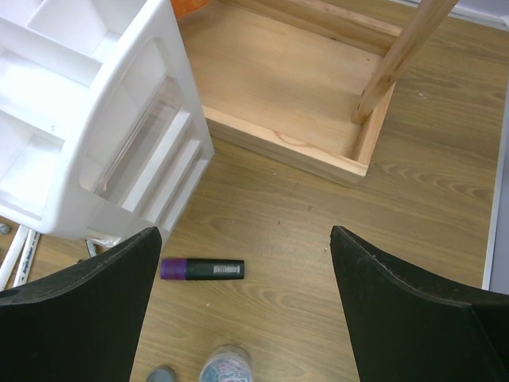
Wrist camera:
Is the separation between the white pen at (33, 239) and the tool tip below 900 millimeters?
Yep

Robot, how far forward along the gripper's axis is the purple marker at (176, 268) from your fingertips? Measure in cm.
Around 9.8 centimeters forward.

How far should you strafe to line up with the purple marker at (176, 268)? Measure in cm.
Just about 9.4 centimeters to the left.

